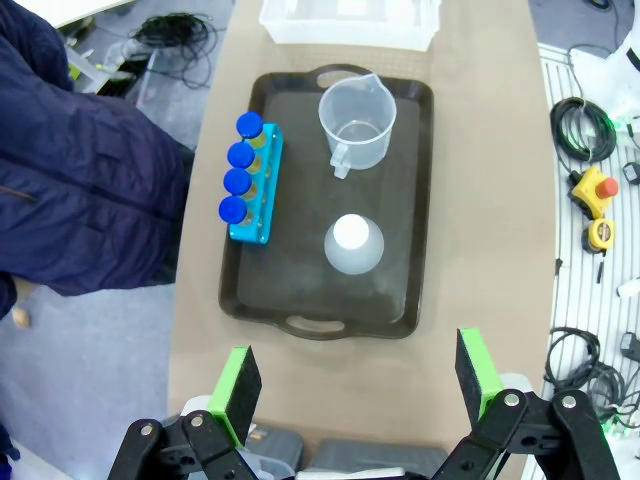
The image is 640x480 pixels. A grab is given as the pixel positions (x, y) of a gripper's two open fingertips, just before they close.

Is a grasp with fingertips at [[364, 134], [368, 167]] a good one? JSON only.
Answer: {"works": true}

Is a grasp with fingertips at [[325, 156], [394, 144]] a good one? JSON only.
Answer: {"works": true}

